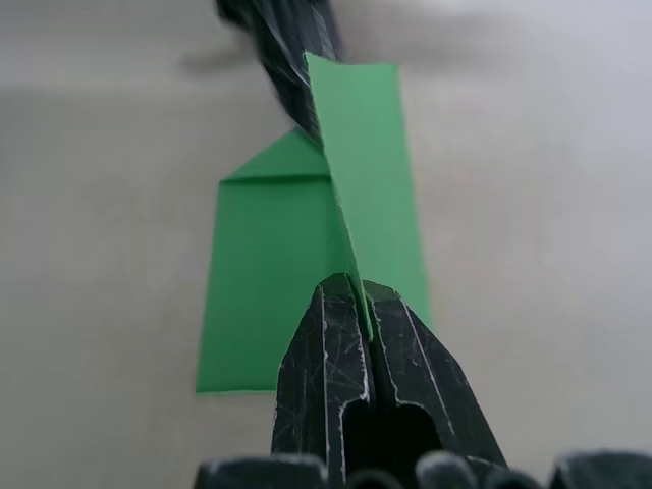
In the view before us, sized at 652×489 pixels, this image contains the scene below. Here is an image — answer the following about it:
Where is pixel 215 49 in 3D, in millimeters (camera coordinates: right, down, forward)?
(-51, -88, 183)

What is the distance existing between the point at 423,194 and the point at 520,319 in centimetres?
5.6

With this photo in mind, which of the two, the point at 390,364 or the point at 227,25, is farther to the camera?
the point at 227,25

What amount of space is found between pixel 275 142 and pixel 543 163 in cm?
11.1

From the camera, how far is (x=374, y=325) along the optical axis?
0.070 meters

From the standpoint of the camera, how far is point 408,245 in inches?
5.35

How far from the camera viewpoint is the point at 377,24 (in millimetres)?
200

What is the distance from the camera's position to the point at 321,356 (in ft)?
0.210

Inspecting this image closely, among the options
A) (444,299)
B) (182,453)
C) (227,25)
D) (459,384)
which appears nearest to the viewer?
(459,384)

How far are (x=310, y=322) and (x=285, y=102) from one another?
0.098 m

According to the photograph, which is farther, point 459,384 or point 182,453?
point 182,453

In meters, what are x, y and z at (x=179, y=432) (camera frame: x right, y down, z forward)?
(-0.040, 0.052, 0.108)

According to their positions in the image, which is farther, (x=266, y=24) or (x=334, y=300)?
(x=266, y=24)

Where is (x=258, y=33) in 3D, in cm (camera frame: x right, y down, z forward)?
(-2.5, -7.6, 14.5)

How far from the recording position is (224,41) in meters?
0.186

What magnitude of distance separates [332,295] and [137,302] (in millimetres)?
77

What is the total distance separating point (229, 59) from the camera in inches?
7.09

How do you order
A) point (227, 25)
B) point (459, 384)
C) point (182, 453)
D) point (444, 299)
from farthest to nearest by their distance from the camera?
point (227, 25), point (444, 299), point (182, 453), point (459, 384)

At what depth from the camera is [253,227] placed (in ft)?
0.459

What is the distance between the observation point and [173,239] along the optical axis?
137mm

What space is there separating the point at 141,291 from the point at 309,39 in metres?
0.105

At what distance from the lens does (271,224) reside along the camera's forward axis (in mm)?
140
